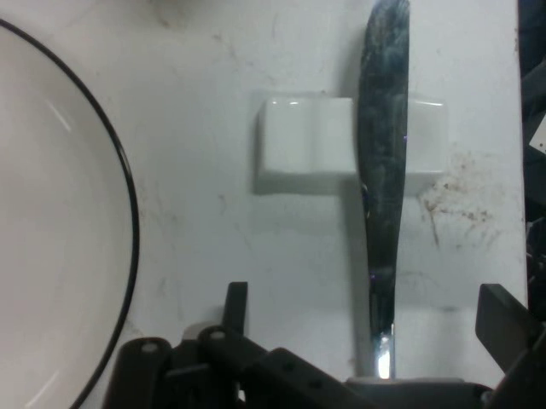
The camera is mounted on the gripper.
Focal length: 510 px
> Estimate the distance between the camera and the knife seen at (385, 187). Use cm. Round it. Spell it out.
Nineteen centimetres.
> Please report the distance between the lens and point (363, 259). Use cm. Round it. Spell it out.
Twenty centimetres.
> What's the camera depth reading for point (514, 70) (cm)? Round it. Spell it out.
Twenty-one centimetres.
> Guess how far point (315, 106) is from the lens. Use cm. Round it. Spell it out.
Nineteen centimetres.
